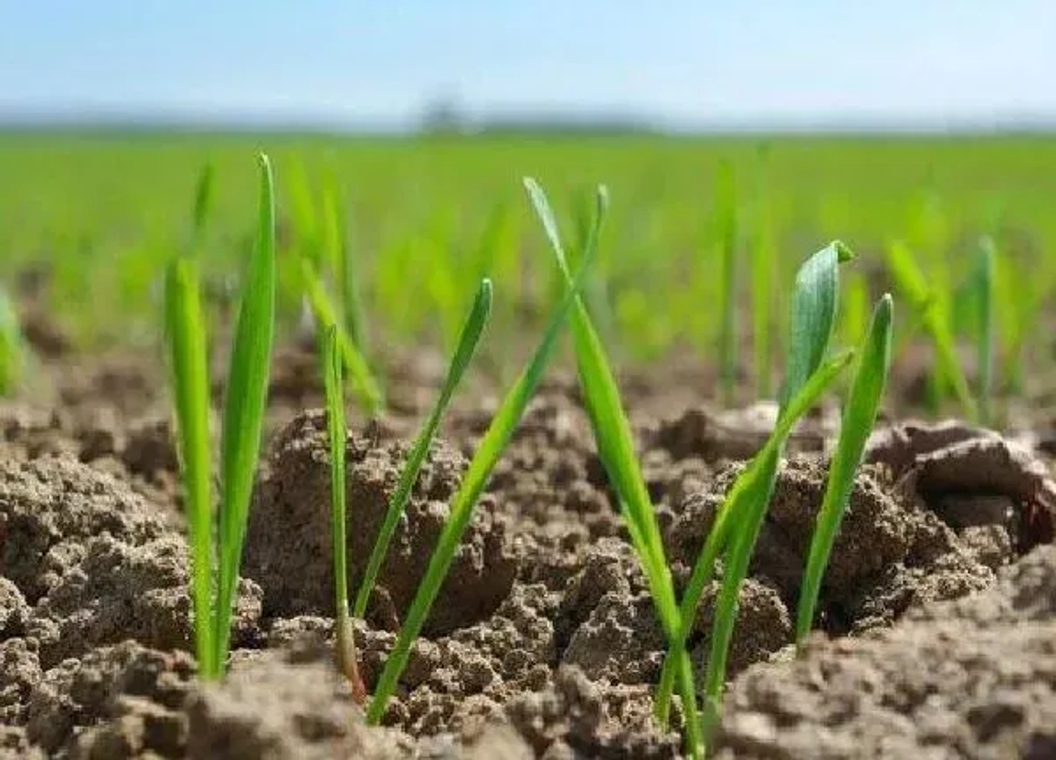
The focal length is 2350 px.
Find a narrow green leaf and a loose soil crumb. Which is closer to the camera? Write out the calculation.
Narrow green leaf: at (472, 496), depth ≈ 35.0 cm
Loose soil crumb: at (368, 498), depth ≈ 42.0 cm
Depths: 35.0 < 42.0
Closer: narrow green leaf
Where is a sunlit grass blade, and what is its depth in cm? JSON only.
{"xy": [247, 405], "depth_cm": 34.1}
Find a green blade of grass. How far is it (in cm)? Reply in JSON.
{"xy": [620, 460], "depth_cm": 35.1}
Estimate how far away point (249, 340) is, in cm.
34.3
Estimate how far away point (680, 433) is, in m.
0.519
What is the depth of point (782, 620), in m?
0.381
